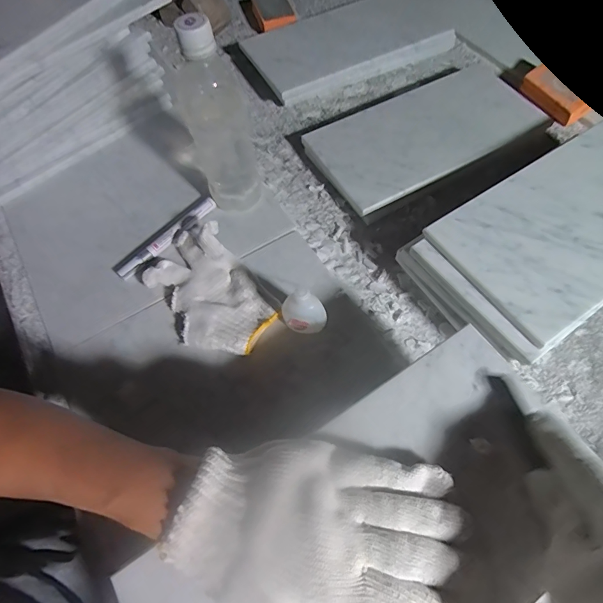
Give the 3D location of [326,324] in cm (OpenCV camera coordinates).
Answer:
(2.7, 2.5, 42.1)

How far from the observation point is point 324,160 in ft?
1.677

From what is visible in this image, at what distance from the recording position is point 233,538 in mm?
216

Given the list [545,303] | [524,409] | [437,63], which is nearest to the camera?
[524,409]

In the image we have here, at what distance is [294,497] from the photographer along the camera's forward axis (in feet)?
0.733

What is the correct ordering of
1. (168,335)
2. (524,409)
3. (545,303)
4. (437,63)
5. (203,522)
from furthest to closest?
1. (437,63)
2. (168,335)
3. (545,303)
4. (524,409)
5. (203,522)

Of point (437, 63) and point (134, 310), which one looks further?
point (437, 63)

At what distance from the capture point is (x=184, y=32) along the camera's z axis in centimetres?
33.2

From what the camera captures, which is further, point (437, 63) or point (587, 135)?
point (437, 63)

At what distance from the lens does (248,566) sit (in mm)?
207

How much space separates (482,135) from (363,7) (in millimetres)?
375

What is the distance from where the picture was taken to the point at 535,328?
1.116ft

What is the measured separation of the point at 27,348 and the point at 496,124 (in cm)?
64.4

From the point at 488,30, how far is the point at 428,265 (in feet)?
1.762

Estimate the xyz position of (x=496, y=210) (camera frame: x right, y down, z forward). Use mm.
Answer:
(199, -93, 401)

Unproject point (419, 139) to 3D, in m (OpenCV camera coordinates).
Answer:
(0.157, -0.215, 0.520)

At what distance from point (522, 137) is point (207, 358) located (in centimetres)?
49.6

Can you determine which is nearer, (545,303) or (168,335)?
(545,303)

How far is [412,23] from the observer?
0.648 metres

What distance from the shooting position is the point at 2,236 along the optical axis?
1.691ft

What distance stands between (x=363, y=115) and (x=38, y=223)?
465 millimetres

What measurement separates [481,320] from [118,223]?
0.440 metres

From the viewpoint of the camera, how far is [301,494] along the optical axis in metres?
0.225
